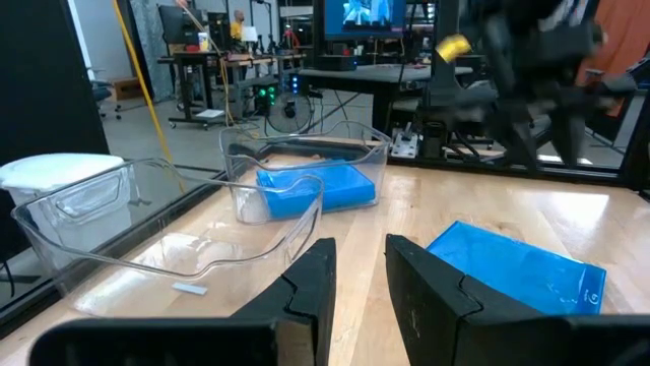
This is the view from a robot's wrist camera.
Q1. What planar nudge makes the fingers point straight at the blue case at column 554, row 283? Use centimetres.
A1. right by 23.1 cm and down by 16.1 cm

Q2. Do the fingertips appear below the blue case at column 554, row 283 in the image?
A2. no

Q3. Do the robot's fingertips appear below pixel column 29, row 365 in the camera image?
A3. no

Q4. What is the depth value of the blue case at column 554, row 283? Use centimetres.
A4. 34.8 cm

